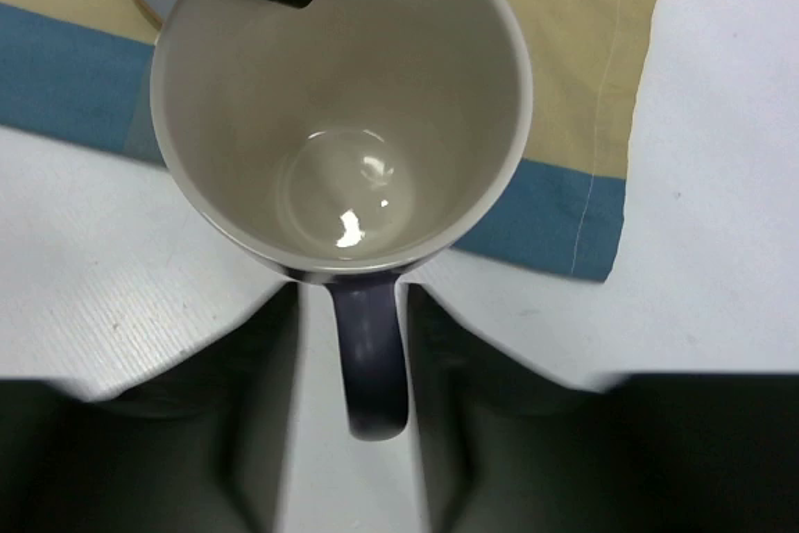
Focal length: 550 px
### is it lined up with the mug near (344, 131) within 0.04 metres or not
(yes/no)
Yes

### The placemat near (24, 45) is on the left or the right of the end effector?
In the photo, the placemat near (24, 45) is found to the left of the gripper.

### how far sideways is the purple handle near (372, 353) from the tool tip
The side offset from the fingertips to the purple handle near (372, 353) works out to 0.005 metres to the right.

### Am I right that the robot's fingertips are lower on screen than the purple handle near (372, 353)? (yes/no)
No.

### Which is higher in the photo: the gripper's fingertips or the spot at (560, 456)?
In the photo, the gripper's fingertips appear higher than the spot at (560, 456).

